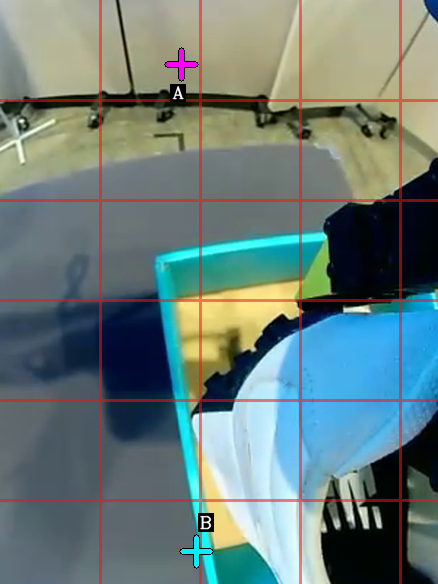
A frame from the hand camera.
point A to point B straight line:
166.5 centimetres
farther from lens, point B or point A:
point A
